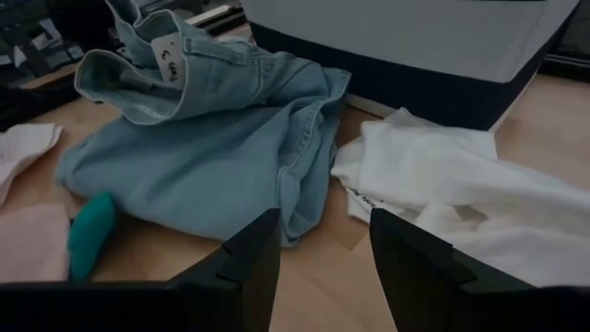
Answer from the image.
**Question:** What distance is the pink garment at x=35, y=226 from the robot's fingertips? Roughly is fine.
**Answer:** I estimate 12 inches.

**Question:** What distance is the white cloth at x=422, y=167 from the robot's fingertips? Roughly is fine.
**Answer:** I estimate 8 inches.

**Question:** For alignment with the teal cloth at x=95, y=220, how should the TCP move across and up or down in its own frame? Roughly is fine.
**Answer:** The gripper should go 8 inches left and 3 inches down.

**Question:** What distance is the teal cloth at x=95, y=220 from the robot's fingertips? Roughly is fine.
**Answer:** I estimate 10 inches.

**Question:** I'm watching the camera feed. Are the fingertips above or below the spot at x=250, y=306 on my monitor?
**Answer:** The fingertips appear above the spot at x=250, y=306 in the 2D image.

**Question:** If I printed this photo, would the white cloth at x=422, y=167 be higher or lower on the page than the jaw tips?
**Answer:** In the photo, the white cloth at x=422, y=167 appears higher than the jaw tips.

